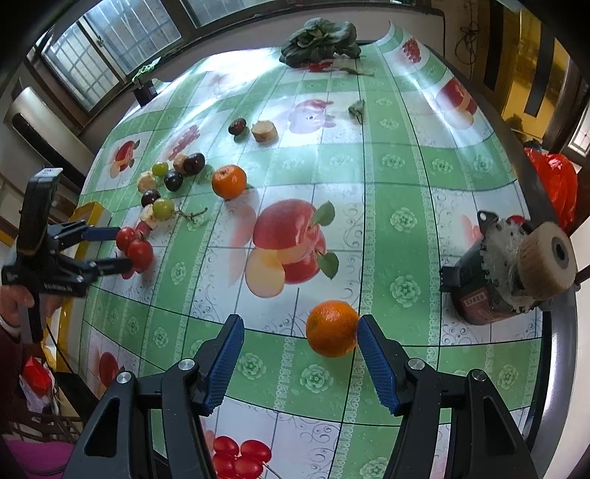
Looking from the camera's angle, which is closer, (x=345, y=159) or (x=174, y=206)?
(x=345, y=159)

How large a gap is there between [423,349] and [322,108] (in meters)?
0.298

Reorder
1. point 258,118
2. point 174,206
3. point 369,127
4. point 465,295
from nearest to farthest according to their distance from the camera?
point 465,295
point 369,127
point 174,206
point 258,118

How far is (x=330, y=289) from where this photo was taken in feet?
0.541

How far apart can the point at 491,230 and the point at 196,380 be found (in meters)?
0.162

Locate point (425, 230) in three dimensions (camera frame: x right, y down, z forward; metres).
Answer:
(0.104, -0.025, 0.161)

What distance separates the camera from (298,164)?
0.721ft

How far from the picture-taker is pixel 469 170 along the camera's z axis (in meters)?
0.166

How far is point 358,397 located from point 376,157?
0.691 ft

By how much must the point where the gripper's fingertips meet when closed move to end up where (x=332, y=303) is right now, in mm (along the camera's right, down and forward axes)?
(20, -12, 2)

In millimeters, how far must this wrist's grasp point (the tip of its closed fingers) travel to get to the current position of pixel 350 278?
57

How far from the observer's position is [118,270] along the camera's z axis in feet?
0.604

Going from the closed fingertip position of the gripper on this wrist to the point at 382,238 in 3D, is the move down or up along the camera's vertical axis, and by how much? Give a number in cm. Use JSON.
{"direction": "up", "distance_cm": 5.4}

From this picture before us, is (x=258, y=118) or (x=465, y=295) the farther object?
(x=258, y=118)

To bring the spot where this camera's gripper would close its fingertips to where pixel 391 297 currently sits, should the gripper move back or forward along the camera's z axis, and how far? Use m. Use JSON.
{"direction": "forward", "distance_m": 0.021}

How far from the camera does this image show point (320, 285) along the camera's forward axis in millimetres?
168

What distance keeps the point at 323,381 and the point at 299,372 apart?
19 mm

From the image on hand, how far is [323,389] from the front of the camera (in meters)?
0.139

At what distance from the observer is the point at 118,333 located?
0.202 meters

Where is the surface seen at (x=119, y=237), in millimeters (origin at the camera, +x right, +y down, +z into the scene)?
(-224, -31, 222)

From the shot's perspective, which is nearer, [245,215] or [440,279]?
[440,279]

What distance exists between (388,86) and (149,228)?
40.1 centimetres

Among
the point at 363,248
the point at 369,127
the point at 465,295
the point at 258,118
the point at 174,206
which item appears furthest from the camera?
the point at 258,118

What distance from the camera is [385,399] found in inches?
2.68

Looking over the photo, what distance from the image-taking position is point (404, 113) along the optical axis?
0.218m

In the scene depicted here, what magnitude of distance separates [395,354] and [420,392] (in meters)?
0.022

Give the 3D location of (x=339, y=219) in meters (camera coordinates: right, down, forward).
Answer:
(0.035, -0.034, 0.184)
